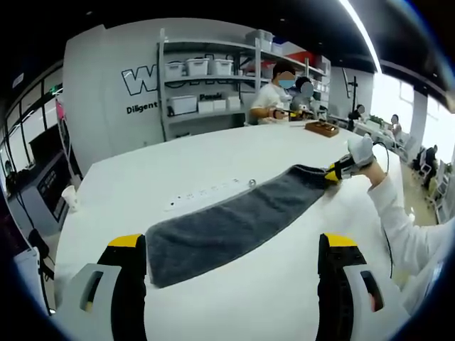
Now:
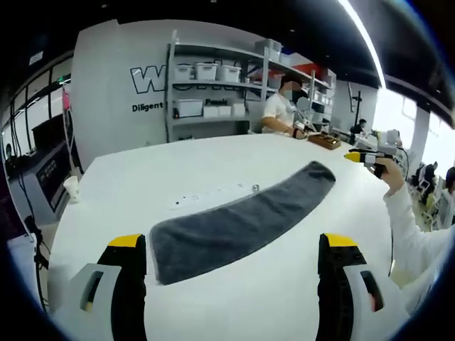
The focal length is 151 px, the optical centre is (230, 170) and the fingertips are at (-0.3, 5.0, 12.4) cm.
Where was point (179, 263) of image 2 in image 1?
[173, 266]
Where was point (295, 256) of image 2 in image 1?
[293, 255]
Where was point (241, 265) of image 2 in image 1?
[237, 265]
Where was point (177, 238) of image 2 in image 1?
[170, 240]
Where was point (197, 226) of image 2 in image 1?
[190, 227]
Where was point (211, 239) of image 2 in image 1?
[205, 239]
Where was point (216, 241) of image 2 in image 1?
[210, 241]
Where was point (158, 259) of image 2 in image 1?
[151, 263]
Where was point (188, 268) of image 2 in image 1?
[182, 271]
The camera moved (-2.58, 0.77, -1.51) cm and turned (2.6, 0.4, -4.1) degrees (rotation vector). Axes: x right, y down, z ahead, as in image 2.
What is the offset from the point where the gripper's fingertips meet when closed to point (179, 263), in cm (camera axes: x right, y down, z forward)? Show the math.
Same point in image 1: (173, 266)
Lens distortion: too large to triangulate
Depth ≈ 24.7 cm
Right of the camera ≈ -10.2 cm
Down from the camera ≈ 18.7 cm
From the fingertips = (right, down, depth) - fingertips = (-10.2, 18.7, 24.7) - (-0.3, 5.0, 12.4) = (-9.9, 13.7, 12.3) cm
Would the fingertips close on that exact spot? no
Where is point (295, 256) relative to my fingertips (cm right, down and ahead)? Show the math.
Same point in image 1: (293, 255)
Lens distortion: too large to triangulate
Depth ≈ 28.2 cm
Right of the camera ≈ 14.9 cm
Down from the camera ≈ 19.9 cm
From the fingertips = (right, down, depth) - fingertips = (14.9, 19.9, 28.2) - (-0.3, 5.0, 12.4) = (15.2, 14.9, 15.8) cm
Would the fingertips close on that exact spot? no
